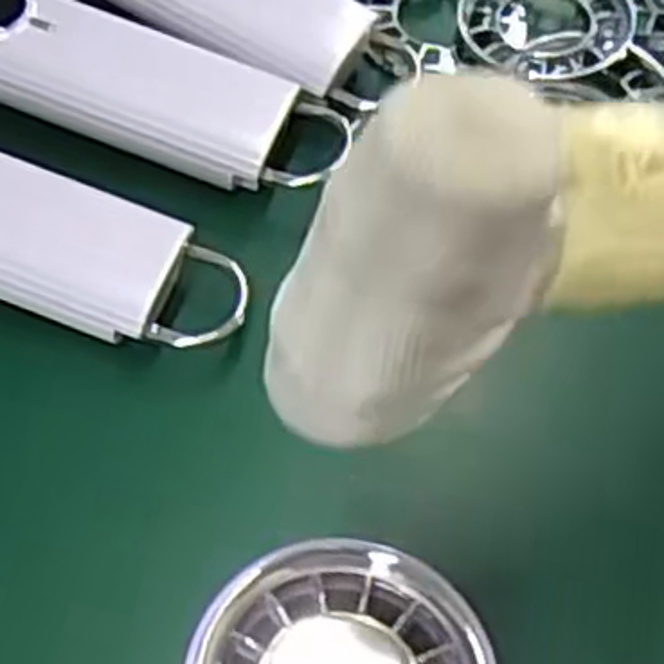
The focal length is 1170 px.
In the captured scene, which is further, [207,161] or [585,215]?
[207,161]

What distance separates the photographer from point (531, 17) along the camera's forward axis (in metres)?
0.432

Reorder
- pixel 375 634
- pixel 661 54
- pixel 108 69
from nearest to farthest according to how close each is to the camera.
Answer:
pixel 375 634 → pixel 108 69 → pixel 661 54

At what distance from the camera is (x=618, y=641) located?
0.316 meters

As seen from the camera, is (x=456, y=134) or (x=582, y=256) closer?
(x=456, y=134)

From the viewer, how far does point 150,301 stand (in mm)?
325

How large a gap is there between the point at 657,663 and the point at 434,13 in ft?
0.774

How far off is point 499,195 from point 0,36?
244mm

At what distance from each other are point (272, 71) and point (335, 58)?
0.021 meters

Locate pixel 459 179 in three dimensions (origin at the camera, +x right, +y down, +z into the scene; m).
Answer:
(0.017, -0.021, 0.159)

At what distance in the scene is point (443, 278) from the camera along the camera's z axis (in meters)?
0.169

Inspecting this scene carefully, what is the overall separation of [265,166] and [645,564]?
6.20 inches

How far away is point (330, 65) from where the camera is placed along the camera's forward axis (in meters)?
0.371

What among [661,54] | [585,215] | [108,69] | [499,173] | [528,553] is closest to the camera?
[499,173]

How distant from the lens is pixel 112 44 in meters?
0.363

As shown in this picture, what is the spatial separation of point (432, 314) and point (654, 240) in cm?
4.5

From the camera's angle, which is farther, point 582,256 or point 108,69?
point 108,69

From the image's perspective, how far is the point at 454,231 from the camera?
6.40 inches

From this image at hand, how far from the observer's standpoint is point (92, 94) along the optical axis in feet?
1.169

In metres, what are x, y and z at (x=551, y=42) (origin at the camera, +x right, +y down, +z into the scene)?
(0.075, -0.099, 0.399)

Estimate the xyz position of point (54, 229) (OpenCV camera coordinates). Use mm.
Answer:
(-81, -30, 335)

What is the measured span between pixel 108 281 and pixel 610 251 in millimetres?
173

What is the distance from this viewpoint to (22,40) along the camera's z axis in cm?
35.6
